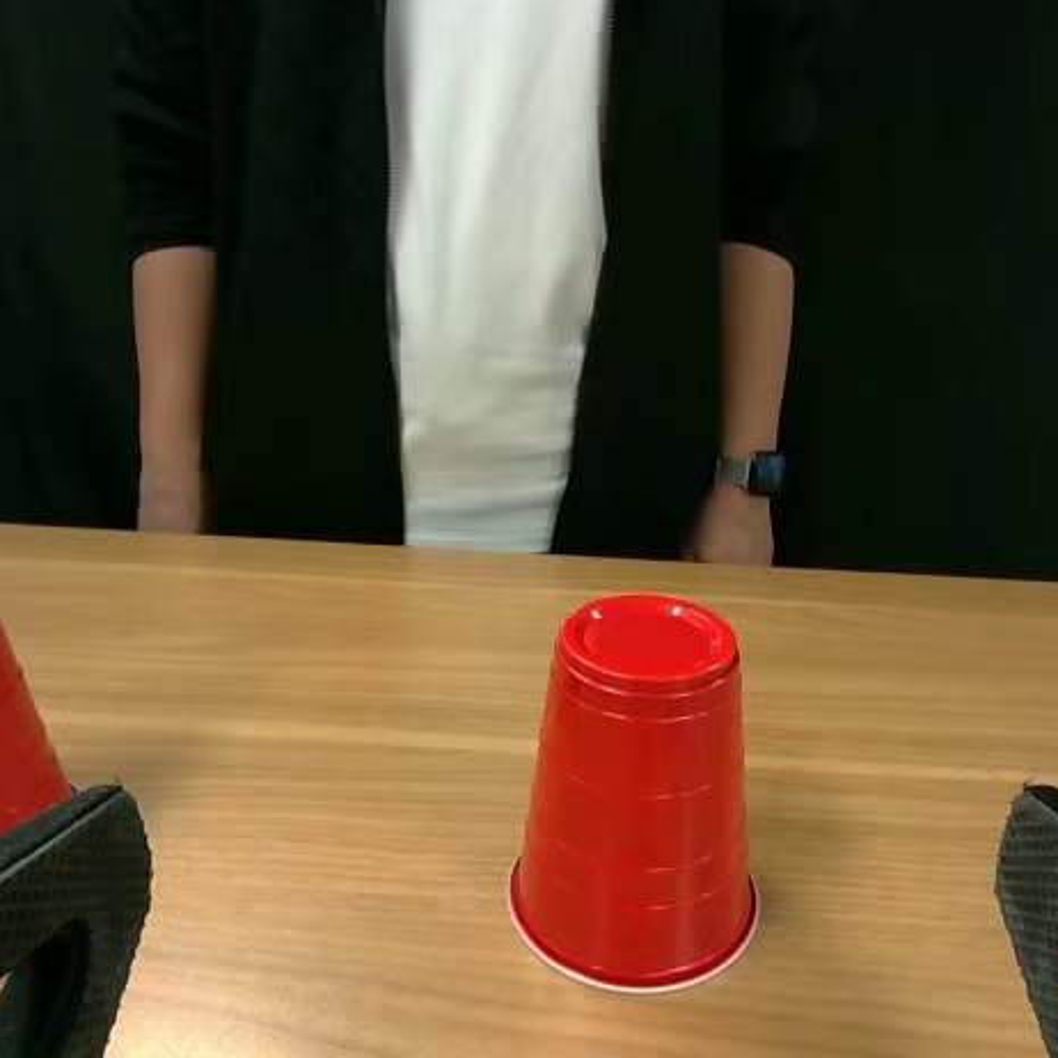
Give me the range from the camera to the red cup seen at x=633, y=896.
approx. 29.7 cm
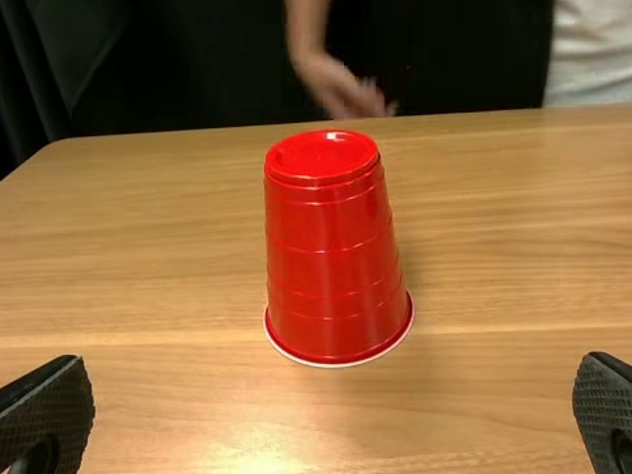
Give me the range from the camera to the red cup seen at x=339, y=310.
approx. 27.9 cm
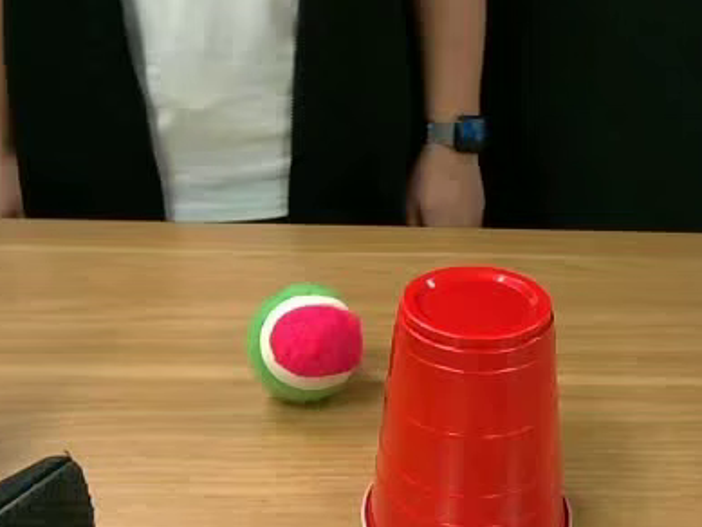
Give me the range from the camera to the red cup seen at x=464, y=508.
approx. 27.9 cm
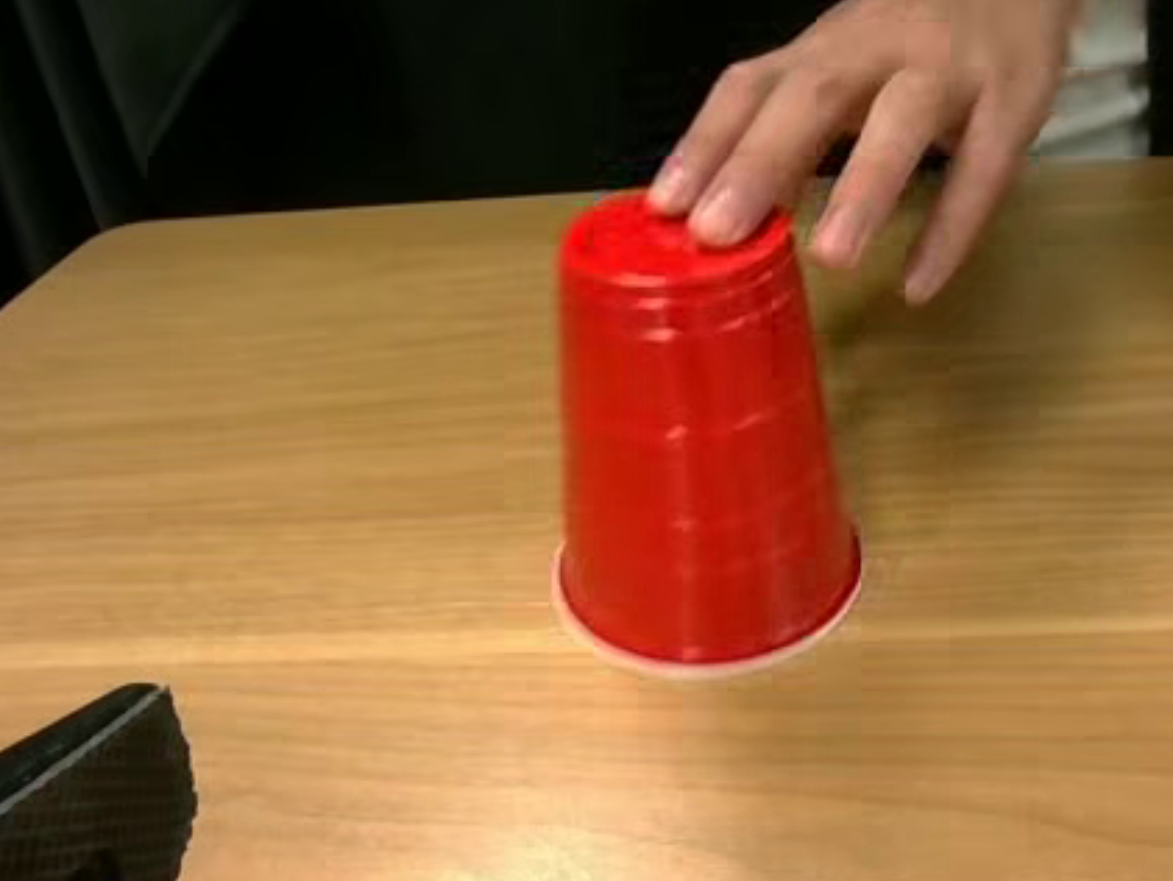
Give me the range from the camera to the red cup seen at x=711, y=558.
approx. 28.6 cm
